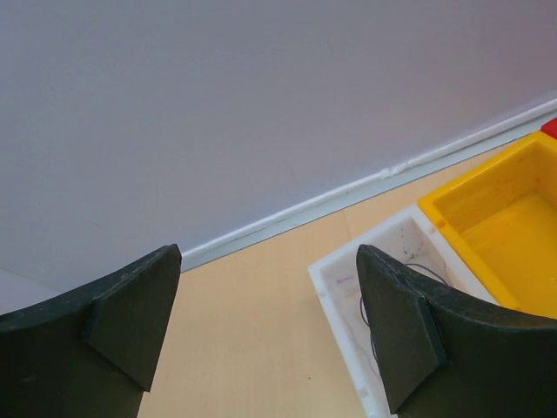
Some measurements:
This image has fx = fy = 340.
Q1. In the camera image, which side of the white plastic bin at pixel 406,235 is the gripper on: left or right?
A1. Left.

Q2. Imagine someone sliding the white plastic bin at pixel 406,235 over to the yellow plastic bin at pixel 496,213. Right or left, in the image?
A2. Right.

